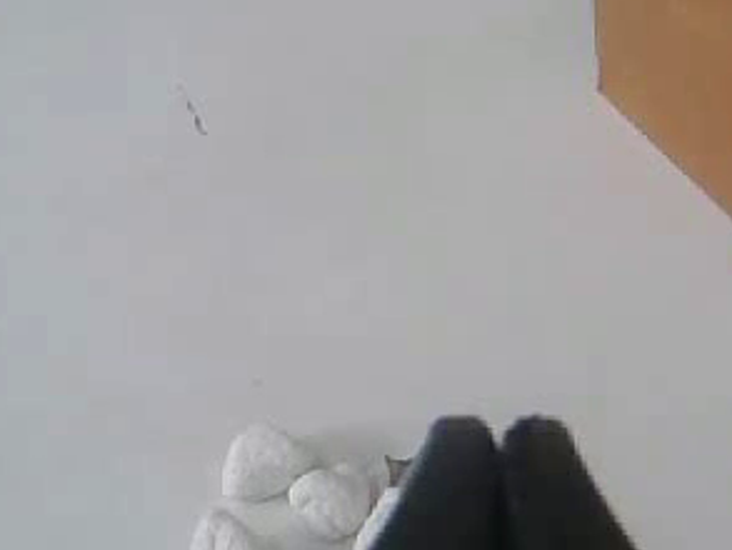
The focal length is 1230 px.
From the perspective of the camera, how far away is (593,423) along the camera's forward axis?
33.1 centimetres

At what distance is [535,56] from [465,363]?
0.585 ft

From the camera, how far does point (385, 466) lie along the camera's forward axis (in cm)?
33.1

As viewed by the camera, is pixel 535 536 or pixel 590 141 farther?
pixel 590 141

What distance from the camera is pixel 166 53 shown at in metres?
0.533

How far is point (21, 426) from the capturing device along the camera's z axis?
365mm

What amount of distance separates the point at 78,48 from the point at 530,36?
0.199 meters

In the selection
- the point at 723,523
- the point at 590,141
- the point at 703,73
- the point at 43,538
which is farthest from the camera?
the point at 590,141

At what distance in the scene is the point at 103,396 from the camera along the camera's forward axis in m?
0.370

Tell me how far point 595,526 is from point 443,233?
313mm

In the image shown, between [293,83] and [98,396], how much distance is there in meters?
0.175

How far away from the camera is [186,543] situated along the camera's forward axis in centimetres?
32.2

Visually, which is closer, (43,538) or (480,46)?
(43,538)

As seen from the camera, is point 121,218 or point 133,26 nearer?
point 121,218

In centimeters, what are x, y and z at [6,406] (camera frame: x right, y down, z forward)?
(-10.3, 3.7, 37.3)

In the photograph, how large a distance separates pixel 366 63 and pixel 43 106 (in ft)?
0.429

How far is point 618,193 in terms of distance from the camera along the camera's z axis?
0.409 m

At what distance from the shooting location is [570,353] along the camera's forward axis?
352 millimetres

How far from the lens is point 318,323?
380 mm

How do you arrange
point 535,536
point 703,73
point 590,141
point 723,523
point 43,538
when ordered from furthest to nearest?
point 590,141, point 703,73, point 43,538, point 723,523, point 535,536

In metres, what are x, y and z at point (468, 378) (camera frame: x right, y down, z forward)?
(0.029, 0.029, 0.351)

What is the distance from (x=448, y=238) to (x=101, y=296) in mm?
113

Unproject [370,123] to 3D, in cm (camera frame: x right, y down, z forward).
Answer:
(0.2, -5.7, 46.5)
